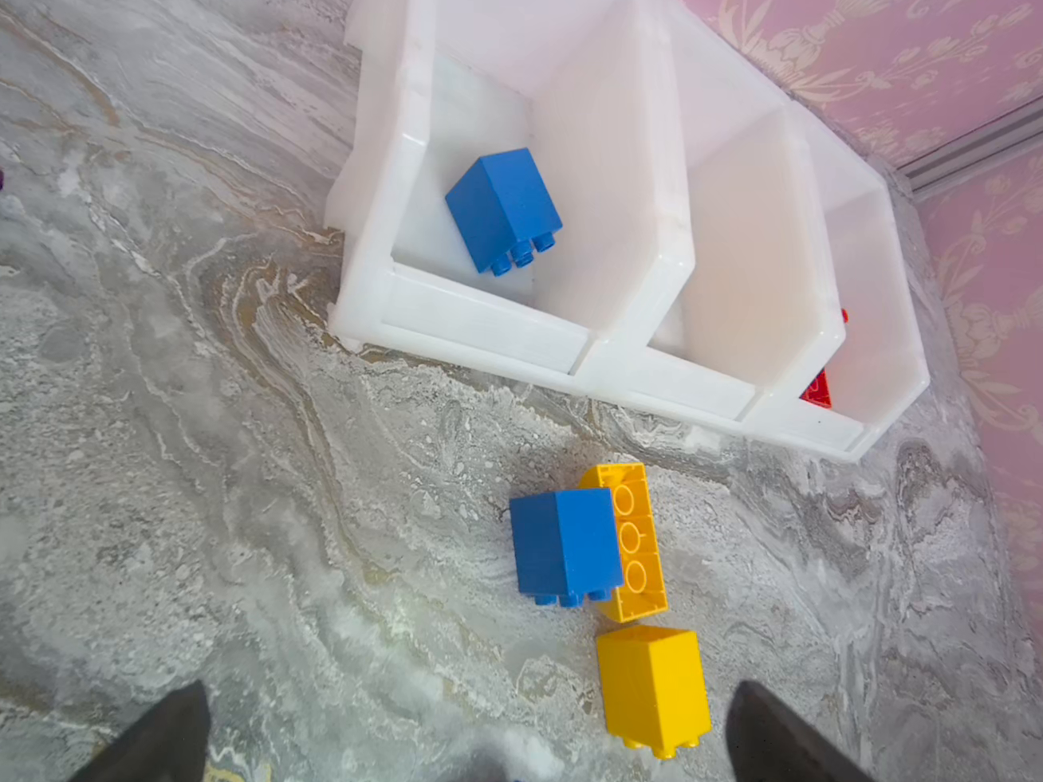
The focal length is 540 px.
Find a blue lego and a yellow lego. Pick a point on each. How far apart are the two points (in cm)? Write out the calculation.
Blue lego: pixel (497, 200), depth ≈ 23.1 cm
Yellow lego: pixel (651, 662), depth ≈ 22.3 cm
Gap in the image plane ≈ 19.3 cm
Depth gap = 23.1 - 22.3 = 0.8 cm
Straight-line distance = √(gap in the image plane² + depth gap²) = √(19.3² + 0.8²) = 19.3 cm
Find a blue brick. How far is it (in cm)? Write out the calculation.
Location: (561, 522)
Opposite edges: (516, 555), (618, 542)
Size in pixels = √((618 - 516)² + (555 - 542)²) = 103 px
Physical size ≈ 4.3 cm
Depth = focal length × physical size / size in pixels = 540 × 4.3 / 103 = 22.5 cm
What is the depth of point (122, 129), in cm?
18.8
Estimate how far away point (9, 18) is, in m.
0.177
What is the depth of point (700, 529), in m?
0.307
